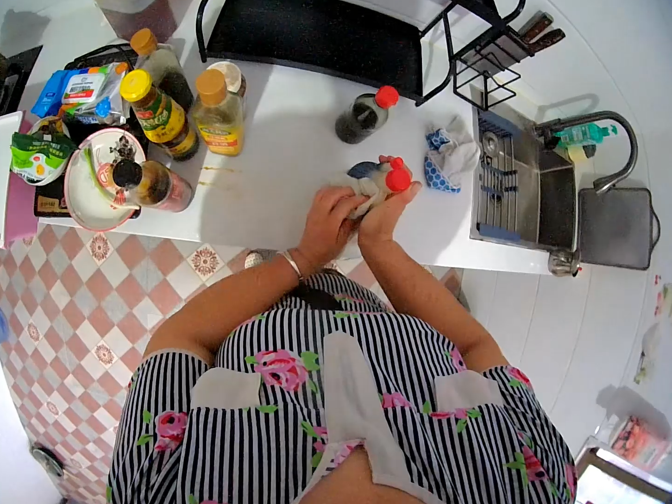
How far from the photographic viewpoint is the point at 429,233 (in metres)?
0.66

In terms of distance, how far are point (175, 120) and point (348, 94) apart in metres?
0.37

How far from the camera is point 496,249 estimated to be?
0.72m

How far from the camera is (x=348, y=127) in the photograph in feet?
1.56

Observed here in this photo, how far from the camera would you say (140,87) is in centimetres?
21.3

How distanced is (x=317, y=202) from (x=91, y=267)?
1438mm

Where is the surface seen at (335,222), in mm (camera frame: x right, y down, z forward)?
(-1, -43, 412)

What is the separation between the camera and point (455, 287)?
1740 millimetres

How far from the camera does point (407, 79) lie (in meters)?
0.56

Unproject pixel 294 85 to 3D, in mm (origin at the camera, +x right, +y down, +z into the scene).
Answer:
(-80, -342, 512)

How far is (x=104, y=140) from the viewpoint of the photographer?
1.121ft

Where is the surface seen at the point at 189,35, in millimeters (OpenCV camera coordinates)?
(-313, -477, 427)

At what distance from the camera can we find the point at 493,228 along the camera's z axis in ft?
2.58

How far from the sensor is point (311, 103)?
1.731 ft

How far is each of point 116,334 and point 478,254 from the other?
163.9 cm
